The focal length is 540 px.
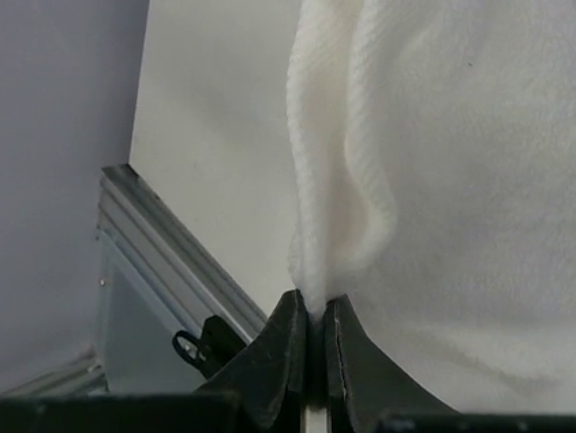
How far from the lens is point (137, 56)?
1.616ft

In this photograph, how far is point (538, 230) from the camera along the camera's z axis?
180 millimetres

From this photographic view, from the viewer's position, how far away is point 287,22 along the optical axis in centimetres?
33.0

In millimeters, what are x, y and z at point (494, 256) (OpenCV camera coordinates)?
(71, 14, 180)

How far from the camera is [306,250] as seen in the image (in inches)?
4.73

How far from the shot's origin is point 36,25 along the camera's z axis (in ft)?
1.393

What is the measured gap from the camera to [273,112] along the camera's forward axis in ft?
1.177

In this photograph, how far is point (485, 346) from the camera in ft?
0.627

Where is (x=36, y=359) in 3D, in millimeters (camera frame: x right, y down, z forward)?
(-300, 171, 650)

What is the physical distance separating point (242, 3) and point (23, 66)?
196mm

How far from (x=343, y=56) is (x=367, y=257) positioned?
0.153 feet

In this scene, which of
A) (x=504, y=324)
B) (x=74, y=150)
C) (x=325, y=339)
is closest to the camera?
(x=325, y=339)

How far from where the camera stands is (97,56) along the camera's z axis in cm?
47.3

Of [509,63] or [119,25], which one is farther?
[119,25]

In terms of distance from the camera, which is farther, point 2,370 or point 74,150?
point 2,370

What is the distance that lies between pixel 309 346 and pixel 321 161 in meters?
0.040

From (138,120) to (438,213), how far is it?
1.244 feet

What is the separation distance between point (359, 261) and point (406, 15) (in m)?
0.058

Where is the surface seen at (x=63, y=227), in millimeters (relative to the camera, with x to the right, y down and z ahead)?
(-229, 12, 562)

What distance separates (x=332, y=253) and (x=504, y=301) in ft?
0.302

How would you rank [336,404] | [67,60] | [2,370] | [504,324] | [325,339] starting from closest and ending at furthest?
[336,404] → [325,339] → [504,324] → [67,60] → [2,370]

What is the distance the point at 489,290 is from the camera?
0.600 feet

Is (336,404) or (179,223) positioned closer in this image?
(336,404)
